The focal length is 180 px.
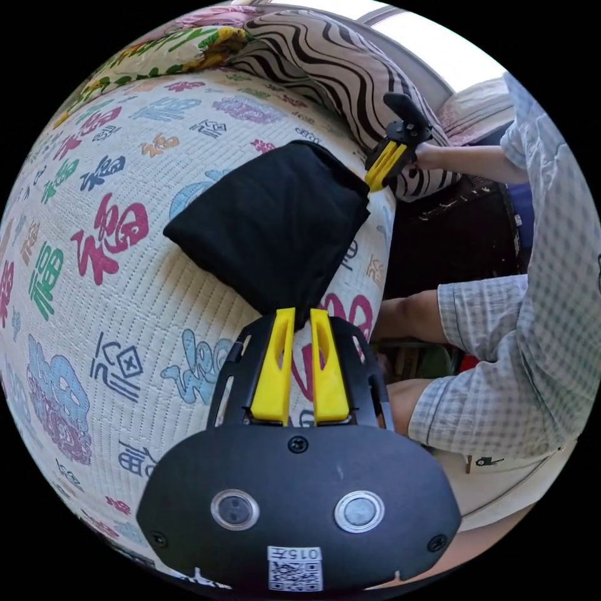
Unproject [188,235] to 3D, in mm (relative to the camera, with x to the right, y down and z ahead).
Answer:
(-119, -75, 151)

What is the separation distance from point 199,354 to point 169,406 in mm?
79

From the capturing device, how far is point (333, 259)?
263 mm

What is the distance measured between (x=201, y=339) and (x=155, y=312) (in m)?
0.065

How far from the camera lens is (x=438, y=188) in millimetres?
434

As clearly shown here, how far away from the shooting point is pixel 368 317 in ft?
1.069

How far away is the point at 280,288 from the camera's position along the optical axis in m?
0.211

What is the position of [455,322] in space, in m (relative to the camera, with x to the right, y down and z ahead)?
(0.379, 0.038, 0.340)

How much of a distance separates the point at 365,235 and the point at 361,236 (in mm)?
16

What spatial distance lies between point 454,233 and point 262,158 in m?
0.644

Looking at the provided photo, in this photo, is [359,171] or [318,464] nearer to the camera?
[318,464]

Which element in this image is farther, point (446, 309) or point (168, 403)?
point (446, 309)

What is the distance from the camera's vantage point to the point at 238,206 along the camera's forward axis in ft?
0.571

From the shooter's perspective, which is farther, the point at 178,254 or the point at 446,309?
the point at 446,309

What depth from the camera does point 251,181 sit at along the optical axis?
0.187 m

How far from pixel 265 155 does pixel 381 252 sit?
0.311m

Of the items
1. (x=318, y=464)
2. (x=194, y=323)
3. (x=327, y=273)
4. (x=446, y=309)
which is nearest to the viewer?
(x=318, y=464)

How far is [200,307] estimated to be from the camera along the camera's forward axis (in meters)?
0.189

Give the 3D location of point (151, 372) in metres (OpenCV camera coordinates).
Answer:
(-0.176, 0.076, 0.150)

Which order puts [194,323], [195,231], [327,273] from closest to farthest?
1. [195,231]
2. [194,323]
3. [327,273]

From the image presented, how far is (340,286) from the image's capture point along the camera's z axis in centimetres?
29.4

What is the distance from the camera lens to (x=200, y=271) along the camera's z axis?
19.3cm

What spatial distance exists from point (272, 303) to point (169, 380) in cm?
15.7
